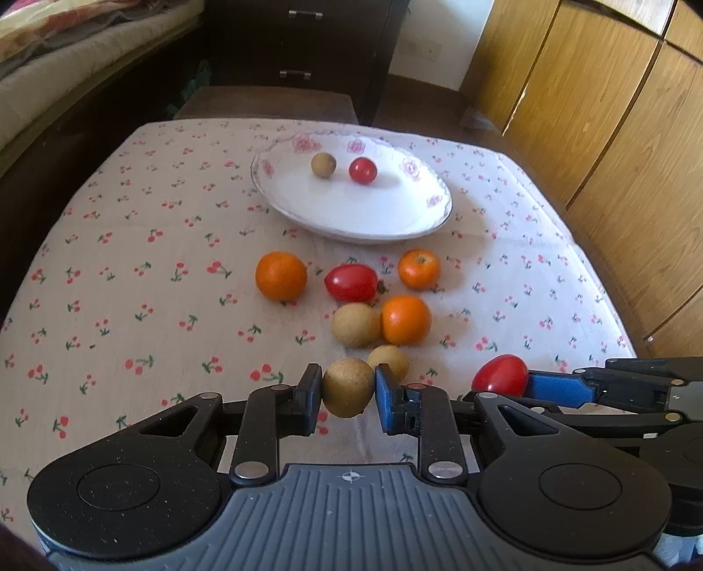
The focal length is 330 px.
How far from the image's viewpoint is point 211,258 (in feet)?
0.766

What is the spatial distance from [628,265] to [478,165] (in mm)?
496

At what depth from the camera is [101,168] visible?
0.272 meters

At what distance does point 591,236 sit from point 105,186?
97.5 cm

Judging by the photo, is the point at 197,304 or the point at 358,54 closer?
the point at 197,304

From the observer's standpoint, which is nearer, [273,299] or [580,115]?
[273,299]

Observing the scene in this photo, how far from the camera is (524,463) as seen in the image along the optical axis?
0.055 meters

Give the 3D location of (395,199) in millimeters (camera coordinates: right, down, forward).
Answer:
(45, -99, 320)

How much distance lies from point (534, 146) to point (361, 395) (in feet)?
3.475

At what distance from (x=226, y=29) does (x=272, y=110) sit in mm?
578

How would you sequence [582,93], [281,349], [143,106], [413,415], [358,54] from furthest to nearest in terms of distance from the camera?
[358,54], [582,93], [143,106], [281,349], [413,415]

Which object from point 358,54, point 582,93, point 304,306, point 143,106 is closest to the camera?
point 304,306

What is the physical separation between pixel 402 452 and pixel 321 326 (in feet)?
0.319

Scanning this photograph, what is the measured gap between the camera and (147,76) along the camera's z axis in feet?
1.340

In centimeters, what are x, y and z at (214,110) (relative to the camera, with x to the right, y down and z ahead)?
(-20.3, -27.9, 40.3)

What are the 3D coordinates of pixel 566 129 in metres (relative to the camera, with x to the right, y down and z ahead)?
(0.621, -0.484, 0.704)

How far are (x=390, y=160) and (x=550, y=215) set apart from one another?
24.0 centimetres

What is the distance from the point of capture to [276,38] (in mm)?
706

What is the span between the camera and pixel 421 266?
0.244 m

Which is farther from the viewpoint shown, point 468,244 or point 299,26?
point 299,26

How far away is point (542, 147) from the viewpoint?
81.9 centimetres

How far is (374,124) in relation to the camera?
1033mm

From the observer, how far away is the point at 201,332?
19.5 centimetres
